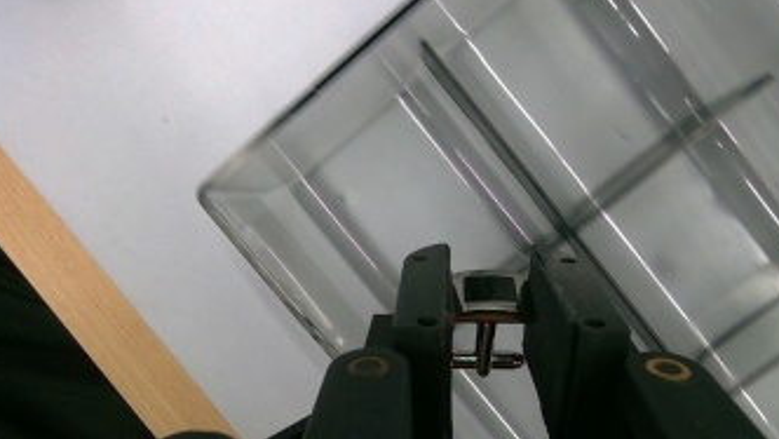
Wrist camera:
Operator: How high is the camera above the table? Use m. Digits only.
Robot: 0.152
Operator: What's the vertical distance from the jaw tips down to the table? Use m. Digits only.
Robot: 0.042
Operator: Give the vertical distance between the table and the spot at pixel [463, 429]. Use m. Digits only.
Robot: 0.000
